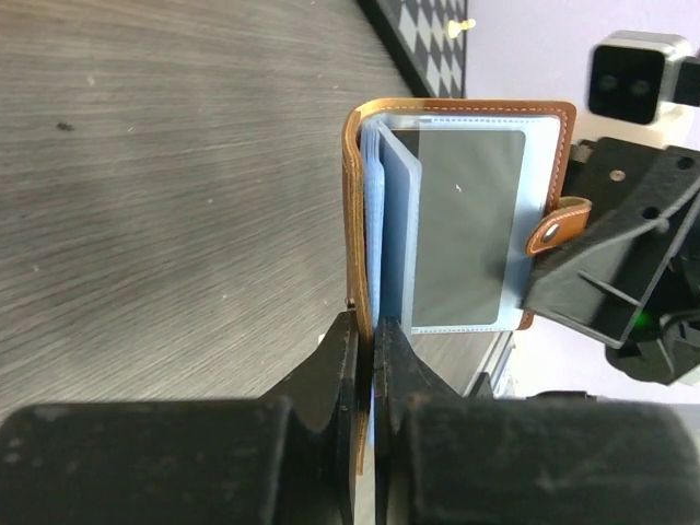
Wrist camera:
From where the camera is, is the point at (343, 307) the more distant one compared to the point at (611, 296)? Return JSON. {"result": true}
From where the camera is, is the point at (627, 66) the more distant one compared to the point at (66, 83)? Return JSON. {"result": true}
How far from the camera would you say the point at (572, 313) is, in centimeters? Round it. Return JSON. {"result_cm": 21}
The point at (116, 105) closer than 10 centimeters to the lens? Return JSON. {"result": false}
